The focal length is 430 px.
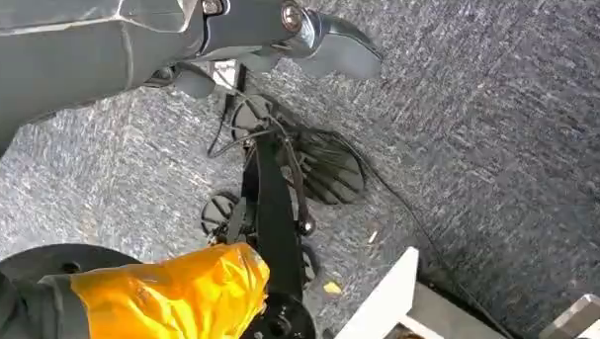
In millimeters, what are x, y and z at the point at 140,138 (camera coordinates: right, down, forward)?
(-313, -60, 811)

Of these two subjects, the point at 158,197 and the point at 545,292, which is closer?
the point at 545,292

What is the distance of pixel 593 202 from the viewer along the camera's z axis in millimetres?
595

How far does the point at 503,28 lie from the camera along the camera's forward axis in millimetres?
560

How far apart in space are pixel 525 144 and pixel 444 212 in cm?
14.8

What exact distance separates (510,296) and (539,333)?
7.4 centimetres

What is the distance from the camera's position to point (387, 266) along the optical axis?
72.7 cm

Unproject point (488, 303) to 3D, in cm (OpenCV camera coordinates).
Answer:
(29.9, 21.4, 69.1)

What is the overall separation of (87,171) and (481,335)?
2.659 ft

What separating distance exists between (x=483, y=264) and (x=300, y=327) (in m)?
0.432

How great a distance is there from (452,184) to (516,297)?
209 mm

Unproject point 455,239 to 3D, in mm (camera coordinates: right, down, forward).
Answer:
(239, 109, 675)

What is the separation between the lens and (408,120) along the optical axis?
0.636 m

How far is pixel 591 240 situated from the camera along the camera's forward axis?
0.613m

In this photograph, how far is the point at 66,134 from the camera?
87.0 centimetres

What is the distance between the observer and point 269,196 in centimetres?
50.0

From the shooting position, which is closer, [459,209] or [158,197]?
[459,209]

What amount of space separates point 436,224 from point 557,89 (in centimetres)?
24.8

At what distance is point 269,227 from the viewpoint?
0.451 m

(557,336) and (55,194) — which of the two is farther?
(55,194)

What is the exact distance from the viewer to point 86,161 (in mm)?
879
